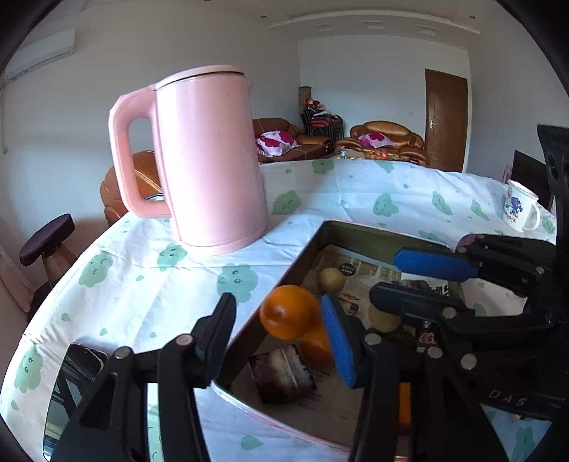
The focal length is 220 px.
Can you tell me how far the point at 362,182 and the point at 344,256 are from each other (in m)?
0.20

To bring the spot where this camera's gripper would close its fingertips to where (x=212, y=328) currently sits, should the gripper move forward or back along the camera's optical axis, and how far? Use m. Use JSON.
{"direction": "back", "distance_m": 0.044}

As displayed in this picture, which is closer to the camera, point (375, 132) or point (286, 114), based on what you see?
point (375, 132)

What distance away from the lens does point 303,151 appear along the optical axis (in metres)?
2.75

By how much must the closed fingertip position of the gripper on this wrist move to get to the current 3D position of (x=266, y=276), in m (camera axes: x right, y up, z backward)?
(-0.012, -0.001, -0.102)

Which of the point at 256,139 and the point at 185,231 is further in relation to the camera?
the point at 256,139

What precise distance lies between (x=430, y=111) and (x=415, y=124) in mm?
445

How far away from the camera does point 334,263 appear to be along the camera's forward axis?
9.34 inches

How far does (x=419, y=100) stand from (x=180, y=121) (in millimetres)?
4440

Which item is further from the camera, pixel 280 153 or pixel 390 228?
pixel 280 153

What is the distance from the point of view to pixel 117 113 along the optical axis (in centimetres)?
15.7

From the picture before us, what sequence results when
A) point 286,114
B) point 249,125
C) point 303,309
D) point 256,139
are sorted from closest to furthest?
1. point 303,309
2. point 249,125
3. point 256,139
4. point 286,114

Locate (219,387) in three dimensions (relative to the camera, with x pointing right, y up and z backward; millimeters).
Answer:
(-31, -76, -93)

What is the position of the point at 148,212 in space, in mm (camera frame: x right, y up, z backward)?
(-166, 39, -240)

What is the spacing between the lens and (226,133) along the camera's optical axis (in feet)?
0.70

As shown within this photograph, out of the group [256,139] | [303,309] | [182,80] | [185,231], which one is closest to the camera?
[303,309]

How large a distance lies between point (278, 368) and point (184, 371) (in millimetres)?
66

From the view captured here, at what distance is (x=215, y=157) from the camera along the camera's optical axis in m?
0.22

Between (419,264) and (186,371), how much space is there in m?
0.14

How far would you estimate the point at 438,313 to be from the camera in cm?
7.7

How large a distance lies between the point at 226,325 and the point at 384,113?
446.8 centimetres

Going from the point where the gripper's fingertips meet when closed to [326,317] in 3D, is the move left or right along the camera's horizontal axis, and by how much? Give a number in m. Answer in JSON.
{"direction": "right", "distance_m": 0.025}

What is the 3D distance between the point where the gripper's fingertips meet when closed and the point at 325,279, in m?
0.07

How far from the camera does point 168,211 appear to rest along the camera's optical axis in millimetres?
254

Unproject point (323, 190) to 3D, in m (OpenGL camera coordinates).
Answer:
(0.080, 0.093, -0.373)

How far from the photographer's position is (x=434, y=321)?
7.8cm

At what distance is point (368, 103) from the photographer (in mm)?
3269
